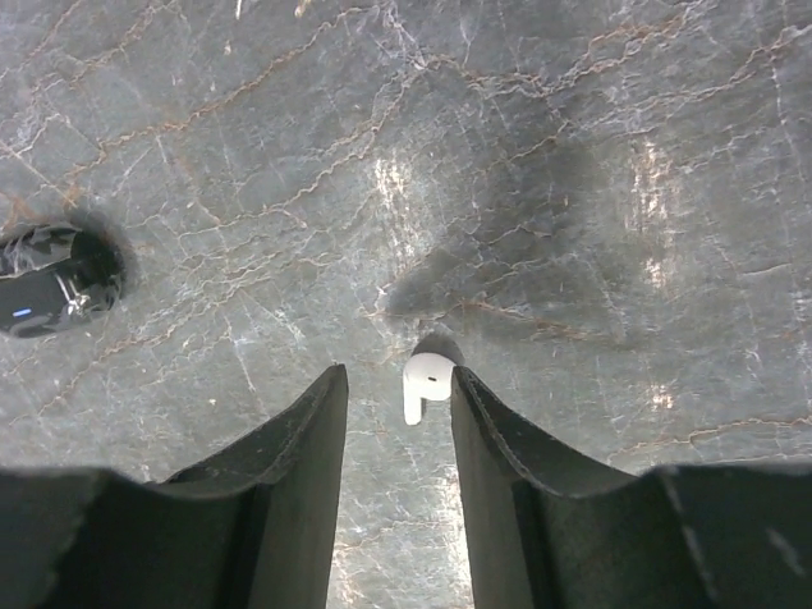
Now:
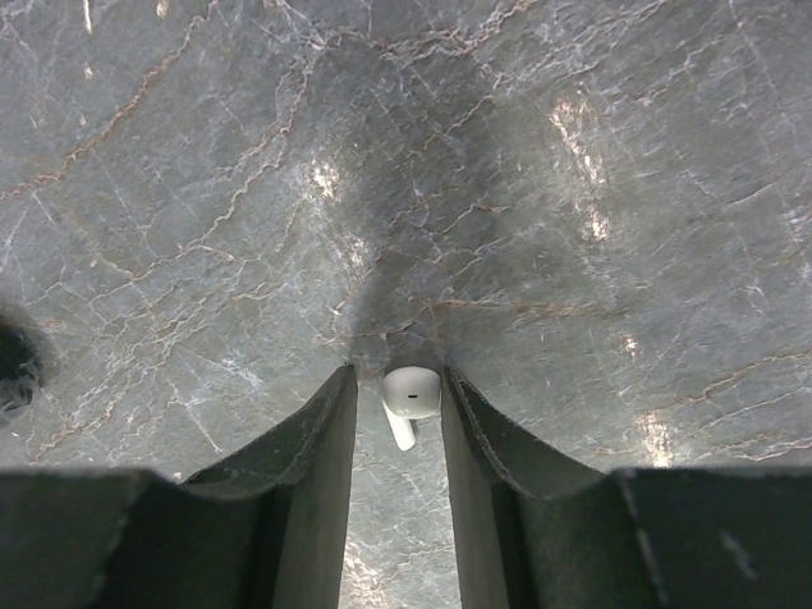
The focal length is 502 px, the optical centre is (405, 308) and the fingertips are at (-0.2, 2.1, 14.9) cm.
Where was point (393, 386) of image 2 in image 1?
[415, 366]
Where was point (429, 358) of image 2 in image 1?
[452, 349]
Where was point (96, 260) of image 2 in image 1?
[193, 203]
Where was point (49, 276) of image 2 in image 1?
[151, 208]
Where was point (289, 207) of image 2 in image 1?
[363, 194]
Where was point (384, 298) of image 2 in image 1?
[425, 288]
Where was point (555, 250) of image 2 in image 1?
[582, 280]
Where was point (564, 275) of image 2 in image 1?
[585, 304]
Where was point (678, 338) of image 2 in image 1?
[675, 382]
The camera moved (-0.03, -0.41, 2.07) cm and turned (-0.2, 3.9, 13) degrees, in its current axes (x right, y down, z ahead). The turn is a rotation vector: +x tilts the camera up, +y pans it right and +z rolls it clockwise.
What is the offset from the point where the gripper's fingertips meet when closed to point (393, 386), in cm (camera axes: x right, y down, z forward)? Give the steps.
Same point in image 1: (415, 366)
Lens distortion: small
Without the rotation = (415, 366) rotated by (0.2, -3.9, -13) degrees = (394, 364)
Disparity in y = 364 - 386 = -22 px
Pixels from centre = 364 - 308 = 56 px
Depth = (focal length × move down - pixels from centre × move ahead) / disparity = (502 × (-0.41) - 56 × 2.07) / (-22) = (-205.82 - 115.92) / (-22) = -321.74 / (-22) = 14.6 cm
Right of the camera = (x - centre x) × depth / focal length = (393 - 405) × 14.6 / 502 = -0.3 cm
Down from the camera = (y - centre y) × depth / focal length = (386 - 308) × 14.6 / 502 = 2.3 cm
From the fingertips = (right, down, depth) - fingertips = (-0.3, 2.3, 14.6) - (-0.2, 2.1, 14.9) = (-0.1, 0.2, -0.3) cm
Between the fingers? yes
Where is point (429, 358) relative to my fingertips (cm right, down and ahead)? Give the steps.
Same point in image 1: (452, 349)
Lens distortion: small
Without the rotation = (452, 349) rotated by (0.2, -3.9, -13) degrees = (426, 339)
Disparity in y = 339 - 358 = -19 px
Pixels from centre = 339 - 308 = 31 px
Depth = (focal length × move down - pixels from centre × move ahead) / disparity = (502 × (-0.41) - 31 × 2.07) / (-19) = (-205.82 - 64.17) / (-19) = -269.99 / (-19) = 14.2 cm
Right of the camera = (x - centre x) × depth / focal length = (429 - 405) × 14.2 / 502 = 0.7 cm
Down from the camera = (y - centre y) × depth / focal length = (358 - 308) × 14.2 / 502 = 1.4 cm
From the fingertips = (right, down, depth) - fingertips = (0.7, 1.4, 14.2) - (-0.2, 2.1, 14.9) = (0.9, -0.7, -0.7) cm
Between the fingers? yes
